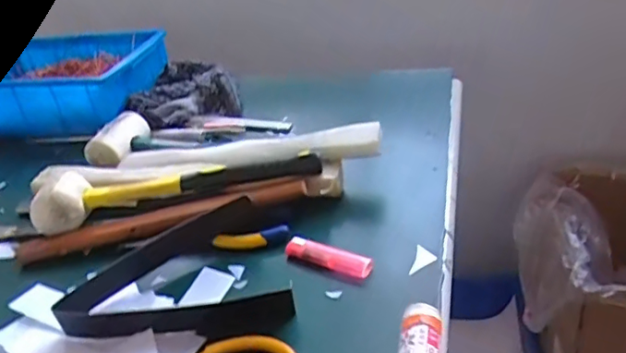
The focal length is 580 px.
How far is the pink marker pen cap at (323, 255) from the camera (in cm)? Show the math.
Opposite edges: (286, 244), (371, 271)
Physical size ~ 7.7 cm
Size in pixels = sqrt((371 - 286)**2 + (271 - 244)**2) = 89 px
Distance = focal length * physical size / size in pixels = 580 * 7.7 / 89 = 50.2 cm
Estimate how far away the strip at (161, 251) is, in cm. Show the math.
Opposite edges: (52, 307), (252, 216)
Physical size ~ 18.4 cm
Size in pixels = sqrt((252 - 52)**2 + (307 - 216)**2) = 220 px
Distance = focal length * physical size / size in pixels = 580 * 18.4 / 220 = 48.5 cm
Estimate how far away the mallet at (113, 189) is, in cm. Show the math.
Opposite edges: (29, 215), (308, 150)
Physical size ~ 28.7 cm
Size in pixels = sqrt((308 - 29)**2 + (215 - 150)**2) = 286 px
Distance = focal length * physical size / size in pixels = 580 * 28.7 / 286 = 58.2 cm
